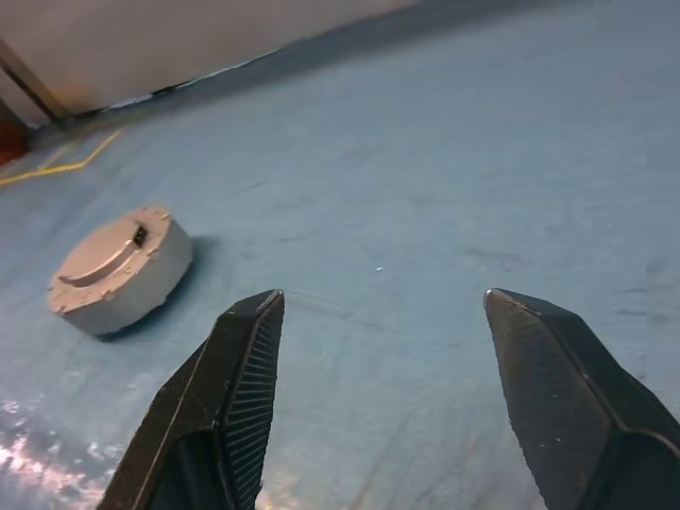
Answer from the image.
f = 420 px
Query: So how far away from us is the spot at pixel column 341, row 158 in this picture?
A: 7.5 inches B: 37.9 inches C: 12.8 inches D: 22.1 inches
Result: C: 12.8 inches
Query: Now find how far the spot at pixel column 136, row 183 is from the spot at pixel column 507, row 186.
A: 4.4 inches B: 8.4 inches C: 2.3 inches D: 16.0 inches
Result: D: 16.0 inches
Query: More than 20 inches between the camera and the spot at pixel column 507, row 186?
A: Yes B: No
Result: B: No
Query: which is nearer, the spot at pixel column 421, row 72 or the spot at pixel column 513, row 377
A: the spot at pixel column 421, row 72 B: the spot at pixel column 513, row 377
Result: B: the spot at pixel column 513, row 377
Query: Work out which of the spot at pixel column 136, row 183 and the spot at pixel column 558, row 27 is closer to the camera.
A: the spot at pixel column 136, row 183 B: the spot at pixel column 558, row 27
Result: B: the spot at pixel column 558, row 27
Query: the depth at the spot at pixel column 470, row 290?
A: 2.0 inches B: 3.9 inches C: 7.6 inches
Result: C: 7.6 inches
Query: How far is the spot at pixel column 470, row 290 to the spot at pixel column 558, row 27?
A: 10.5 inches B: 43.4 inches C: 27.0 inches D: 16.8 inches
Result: A: 10.5 inches
